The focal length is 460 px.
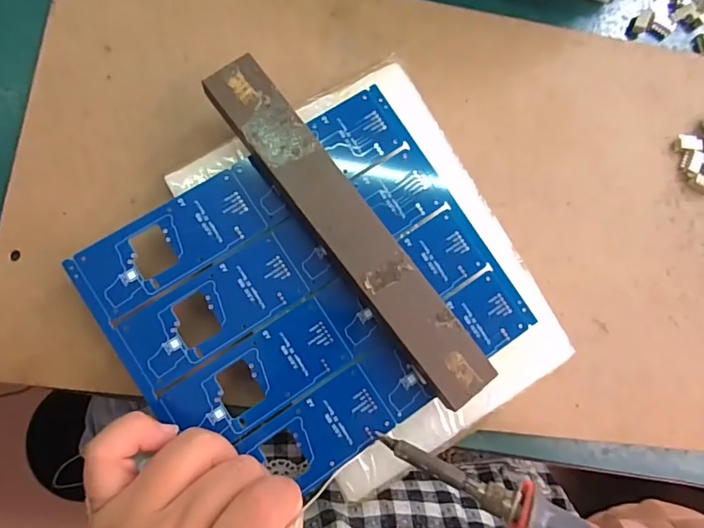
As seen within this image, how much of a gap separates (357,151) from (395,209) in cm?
3.8

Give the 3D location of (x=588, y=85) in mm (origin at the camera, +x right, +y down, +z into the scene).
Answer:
(157, -118, 311)

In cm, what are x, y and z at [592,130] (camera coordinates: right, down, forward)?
(15.8, -8.8, 31.0)

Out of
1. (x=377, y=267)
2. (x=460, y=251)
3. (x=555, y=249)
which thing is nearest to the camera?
(x=377, y=267)

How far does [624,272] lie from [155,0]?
33.5 centimetres

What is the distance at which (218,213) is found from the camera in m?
0.244

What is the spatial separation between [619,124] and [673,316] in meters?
0.130

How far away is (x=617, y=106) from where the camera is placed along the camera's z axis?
1.028 ft

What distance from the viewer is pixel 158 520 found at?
0.565 feet

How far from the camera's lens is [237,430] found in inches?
8.98

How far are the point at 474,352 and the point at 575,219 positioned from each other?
128 mm

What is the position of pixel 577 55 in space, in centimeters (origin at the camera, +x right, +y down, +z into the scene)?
(15.0, -13.9, 31.3)

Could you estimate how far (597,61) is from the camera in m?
0.315

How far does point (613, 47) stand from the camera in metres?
0.317

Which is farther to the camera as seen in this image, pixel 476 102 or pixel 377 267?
pixel 476 102

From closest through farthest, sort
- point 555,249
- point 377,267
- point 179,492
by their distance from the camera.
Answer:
point 179,492 < point 377,267 < point 555,249

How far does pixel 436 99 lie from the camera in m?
0.293

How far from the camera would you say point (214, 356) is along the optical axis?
23.1 cm

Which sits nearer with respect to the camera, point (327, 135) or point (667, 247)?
point (327, 135)

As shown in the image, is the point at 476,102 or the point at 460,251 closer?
the point at 460,251

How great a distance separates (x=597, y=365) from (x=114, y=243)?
28.6 cm

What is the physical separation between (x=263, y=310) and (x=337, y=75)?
0.500ft

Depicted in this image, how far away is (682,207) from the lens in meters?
0.311
